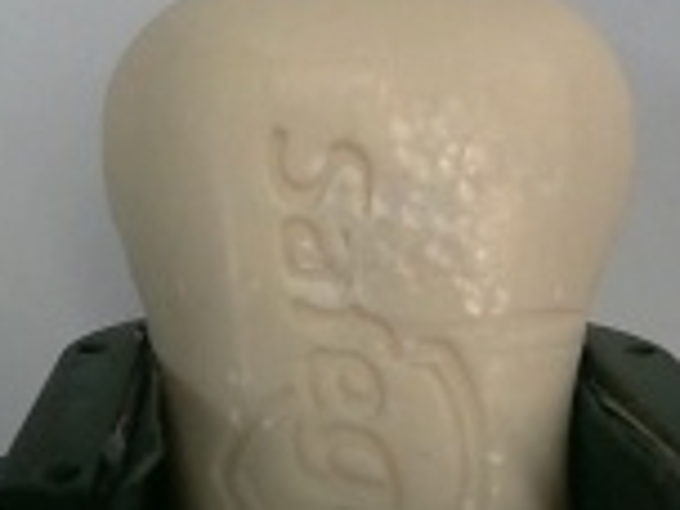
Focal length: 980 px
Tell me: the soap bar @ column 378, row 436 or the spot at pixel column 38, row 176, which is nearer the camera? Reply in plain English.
Of the two, the soap bar @ column 378, row 436 and the spot at pixel column 38, row 176, the one nearest the camera is the soap bar @ column 378, row 436.
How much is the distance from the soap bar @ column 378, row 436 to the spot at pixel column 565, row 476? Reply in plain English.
A string stretched from the soap bar @ column 378, row 436 to the spot at pixel column 565, row 476 would measure 0.8 inches.
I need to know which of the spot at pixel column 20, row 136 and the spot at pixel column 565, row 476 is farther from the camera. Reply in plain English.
From the camera's viewpoint, the farther of the spot at pixel column 20, row 136 and the spot at pixel column 565, row 476 is the spot at pixel column 20, row 136.
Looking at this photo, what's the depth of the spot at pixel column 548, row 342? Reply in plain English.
From where the picture was taken, the spot at pixel column 548, row 342 is about 3.3 inches away.
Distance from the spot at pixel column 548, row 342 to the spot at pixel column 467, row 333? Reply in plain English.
The Euclidean distance from the spot at pixel column 467, row 333 to the spot at pixel column 548, row 342 measures 0.3 inches.
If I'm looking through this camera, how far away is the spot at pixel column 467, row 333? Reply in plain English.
The camera is separated from the spot at pixel column 467, row 333 by 3.1 inches.
